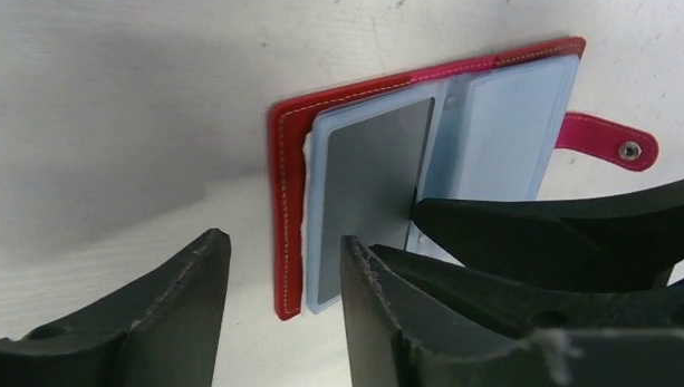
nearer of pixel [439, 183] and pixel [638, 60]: Pixel [439, 183]
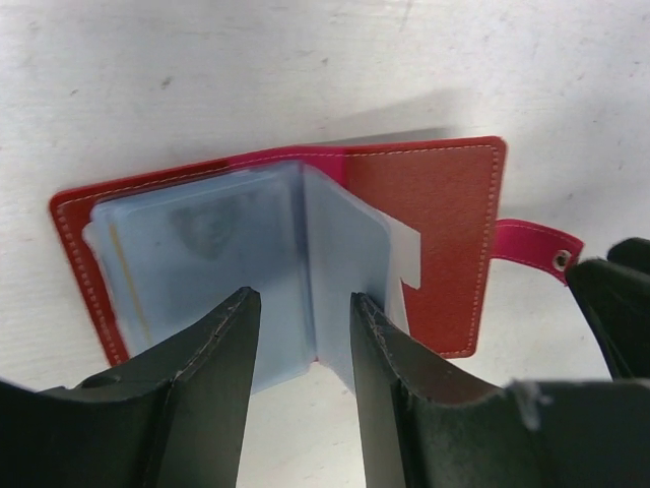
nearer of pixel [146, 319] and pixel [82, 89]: Pixel [82, 89]
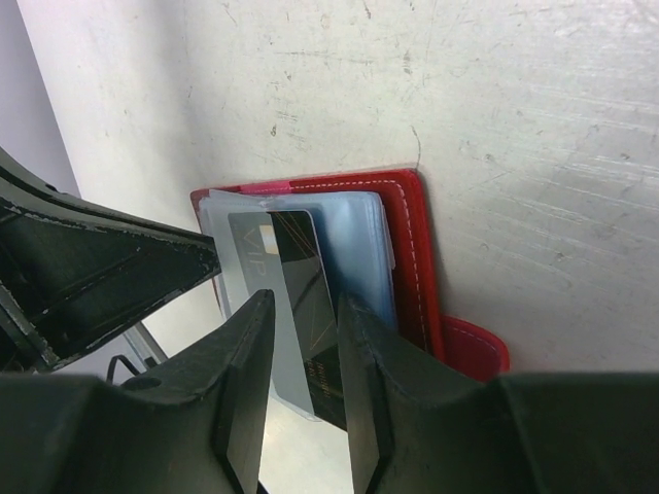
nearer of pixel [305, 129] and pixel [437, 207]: Pixel [437, 207]
